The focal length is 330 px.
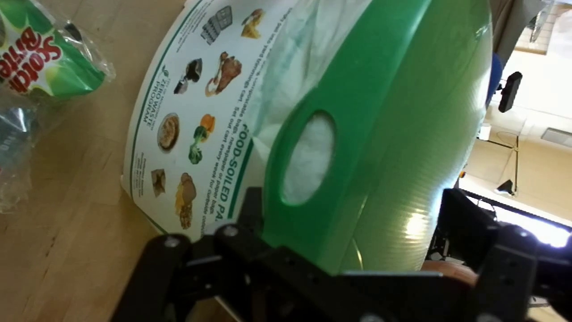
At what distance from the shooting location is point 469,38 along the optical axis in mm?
192

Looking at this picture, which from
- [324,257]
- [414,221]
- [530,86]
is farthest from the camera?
[530,86]

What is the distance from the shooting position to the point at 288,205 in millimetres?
147

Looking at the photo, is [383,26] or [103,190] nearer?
[383,26]

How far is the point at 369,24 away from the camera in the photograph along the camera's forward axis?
0.501 ft

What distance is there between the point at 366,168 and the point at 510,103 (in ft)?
4.18

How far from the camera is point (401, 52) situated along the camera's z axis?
5.68 inches

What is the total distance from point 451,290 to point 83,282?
320 millimetres

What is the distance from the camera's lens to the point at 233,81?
0.21m

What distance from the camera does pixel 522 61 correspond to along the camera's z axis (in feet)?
8.93

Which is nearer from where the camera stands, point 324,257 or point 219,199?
point 324,257

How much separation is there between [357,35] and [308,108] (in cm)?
4.2

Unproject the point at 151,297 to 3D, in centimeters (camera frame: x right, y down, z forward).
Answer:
(-3.5, 3.5, 8.4)

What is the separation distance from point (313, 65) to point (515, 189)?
4844 mm

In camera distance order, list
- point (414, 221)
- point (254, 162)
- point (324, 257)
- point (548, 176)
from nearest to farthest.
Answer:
point (324, 257) < point (254, 162) < point (414, 221) < point (548, 176)

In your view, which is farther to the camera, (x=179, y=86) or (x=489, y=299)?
(x=179, y=86)

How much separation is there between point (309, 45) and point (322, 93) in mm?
40

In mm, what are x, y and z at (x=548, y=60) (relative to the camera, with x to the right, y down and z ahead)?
(2046, -803, 2578)

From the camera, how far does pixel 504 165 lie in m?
4.24

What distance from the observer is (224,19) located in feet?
0.78

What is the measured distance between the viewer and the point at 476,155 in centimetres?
443.4

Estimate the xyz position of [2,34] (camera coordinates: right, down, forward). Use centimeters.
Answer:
(-16.2, -7.3, 18.7)

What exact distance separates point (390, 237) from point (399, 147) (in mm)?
56
